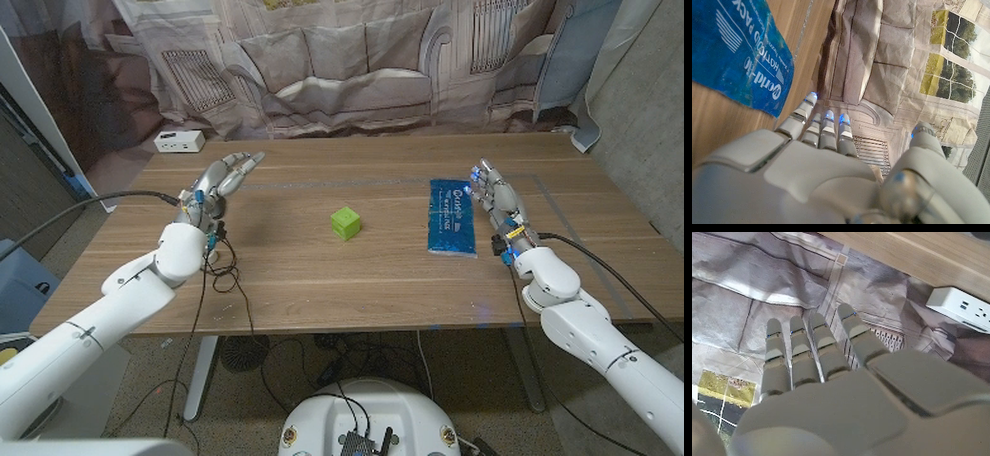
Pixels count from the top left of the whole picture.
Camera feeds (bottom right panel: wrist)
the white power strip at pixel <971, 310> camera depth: 53 cm
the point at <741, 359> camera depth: 54 cm
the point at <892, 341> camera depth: 57 cm
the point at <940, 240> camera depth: 35 cm
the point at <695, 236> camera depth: 47 cm
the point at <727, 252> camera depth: 50 cm
